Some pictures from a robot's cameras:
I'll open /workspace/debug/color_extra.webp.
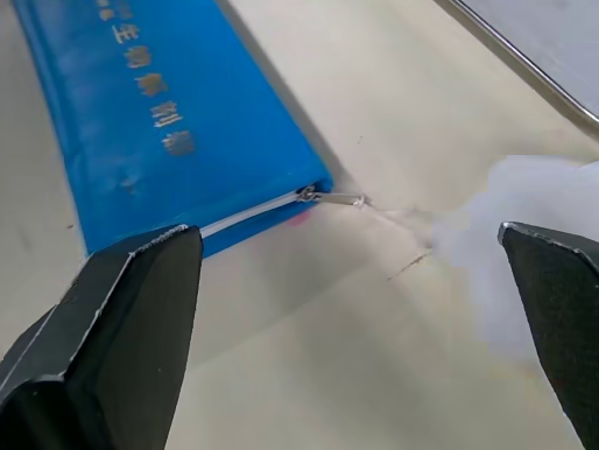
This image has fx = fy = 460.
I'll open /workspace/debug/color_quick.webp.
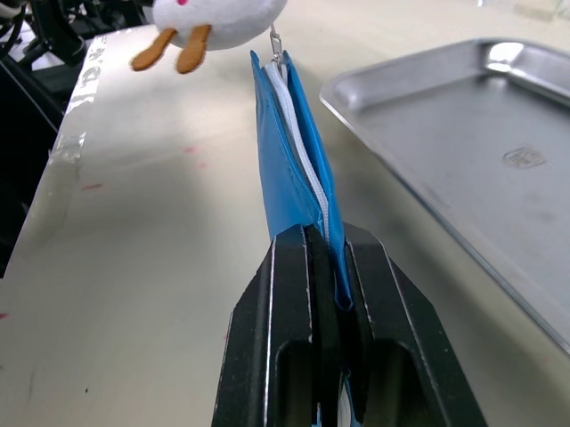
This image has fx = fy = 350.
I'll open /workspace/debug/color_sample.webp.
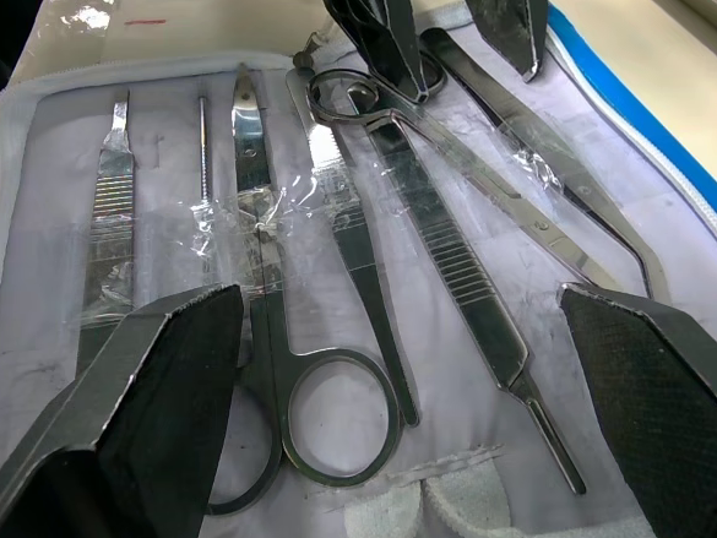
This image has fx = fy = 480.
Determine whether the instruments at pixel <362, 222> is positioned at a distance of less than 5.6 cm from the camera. no
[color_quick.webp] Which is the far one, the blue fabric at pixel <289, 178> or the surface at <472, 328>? It would be the surface at <472, 328>.
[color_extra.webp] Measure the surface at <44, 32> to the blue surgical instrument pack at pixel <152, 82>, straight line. Looks like 6.1 cm.
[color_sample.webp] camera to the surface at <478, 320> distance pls Somewhere near 9.9 cm.
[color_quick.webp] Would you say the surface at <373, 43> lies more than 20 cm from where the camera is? yes
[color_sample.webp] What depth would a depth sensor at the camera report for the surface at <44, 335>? About 9.7 cm from the camera.
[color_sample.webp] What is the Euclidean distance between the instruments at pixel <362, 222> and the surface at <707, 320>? About 7.5 cm.
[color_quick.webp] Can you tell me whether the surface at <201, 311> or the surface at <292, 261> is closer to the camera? the surface at <292, 261>
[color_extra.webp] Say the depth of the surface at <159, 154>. 16.6 cm, roughly.
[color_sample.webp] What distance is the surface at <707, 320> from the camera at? Looks like 9.8 cm.
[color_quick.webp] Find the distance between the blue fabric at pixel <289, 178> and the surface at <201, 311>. About 9.4 cm.
